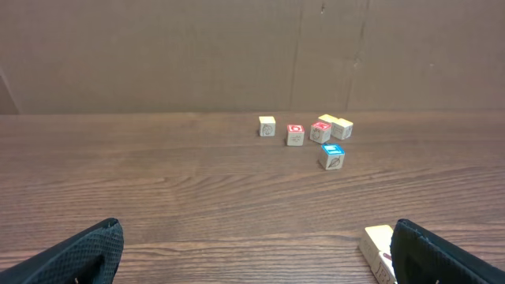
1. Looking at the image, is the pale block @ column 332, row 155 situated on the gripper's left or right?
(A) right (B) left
A
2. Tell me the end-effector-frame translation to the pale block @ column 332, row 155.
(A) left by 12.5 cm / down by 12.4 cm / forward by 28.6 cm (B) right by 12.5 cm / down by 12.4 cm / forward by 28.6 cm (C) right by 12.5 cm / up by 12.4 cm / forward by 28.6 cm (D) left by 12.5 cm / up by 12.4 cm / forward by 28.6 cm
B
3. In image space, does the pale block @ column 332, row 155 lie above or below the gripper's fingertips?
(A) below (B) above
B
